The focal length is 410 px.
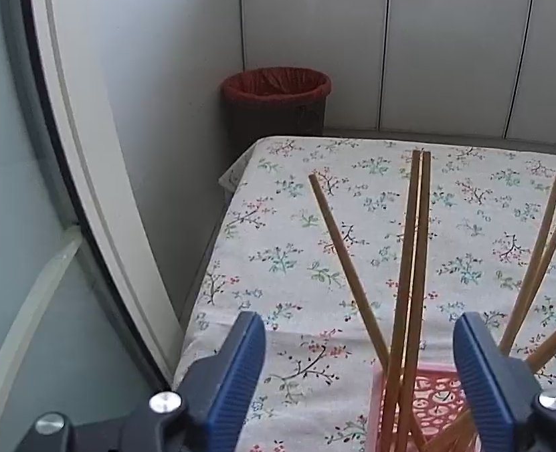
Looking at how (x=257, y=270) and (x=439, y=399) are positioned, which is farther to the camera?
(x=257, y=270)

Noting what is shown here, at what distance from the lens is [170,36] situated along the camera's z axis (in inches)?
25.81

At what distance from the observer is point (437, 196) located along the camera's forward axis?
0.506 meters

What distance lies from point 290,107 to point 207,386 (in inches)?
32.88

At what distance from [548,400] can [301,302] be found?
33.3cm

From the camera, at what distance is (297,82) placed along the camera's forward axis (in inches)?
40.74

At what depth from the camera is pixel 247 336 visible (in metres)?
0.109

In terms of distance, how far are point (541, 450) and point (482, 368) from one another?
0.095ft

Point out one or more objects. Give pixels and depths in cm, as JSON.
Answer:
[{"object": "red-lined bin", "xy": [276, 99], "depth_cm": 84.7}]

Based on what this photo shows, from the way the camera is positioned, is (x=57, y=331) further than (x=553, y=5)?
No

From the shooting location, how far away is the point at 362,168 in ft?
1.858

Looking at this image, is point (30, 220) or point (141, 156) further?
point (141, 156)

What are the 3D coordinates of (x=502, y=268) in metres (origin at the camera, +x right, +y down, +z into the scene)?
(0.244, 0.048, 0.403)

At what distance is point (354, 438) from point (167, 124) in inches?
23.24

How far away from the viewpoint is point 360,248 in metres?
0.447

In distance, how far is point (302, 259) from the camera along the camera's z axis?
0.440 m

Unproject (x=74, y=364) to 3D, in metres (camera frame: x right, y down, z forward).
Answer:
(-0.170, 0.109, 0.293)

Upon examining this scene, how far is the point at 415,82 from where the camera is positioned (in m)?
1.051
